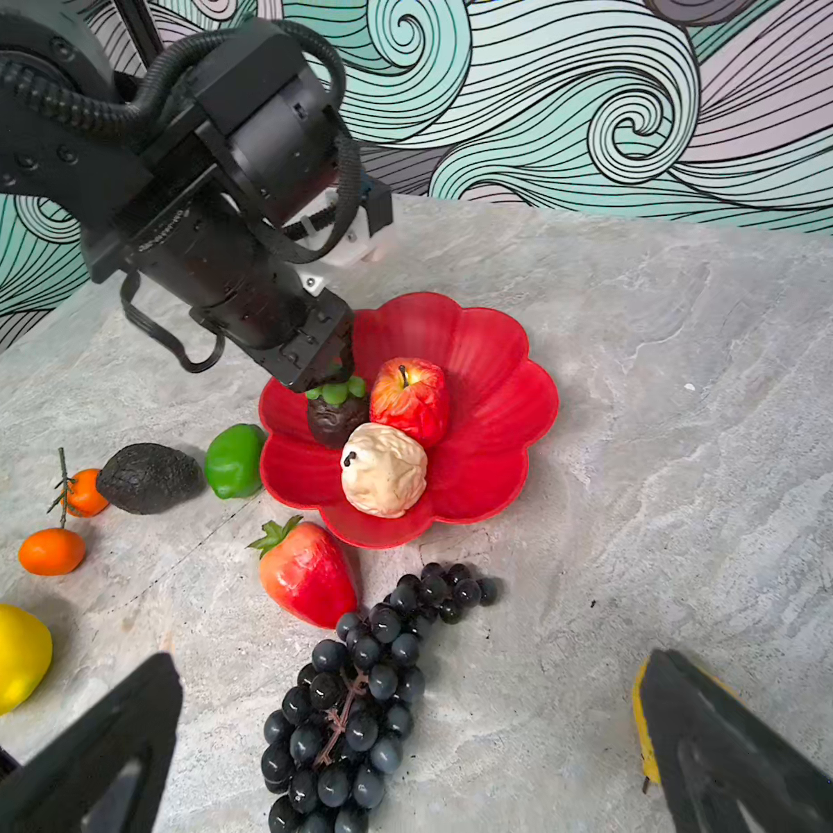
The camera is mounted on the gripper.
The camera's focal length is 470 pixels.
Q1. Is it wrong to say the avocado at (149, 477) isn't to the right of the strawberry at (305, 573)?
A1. no

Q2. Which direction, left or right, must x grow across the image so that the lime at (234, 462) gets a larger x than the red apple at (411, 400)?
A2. left

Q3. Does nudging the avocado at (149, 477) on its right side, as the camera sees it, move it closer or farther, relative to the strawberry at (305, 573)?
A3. farther

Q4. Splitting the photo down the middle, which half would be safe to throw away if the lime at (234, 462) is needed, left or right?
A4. right

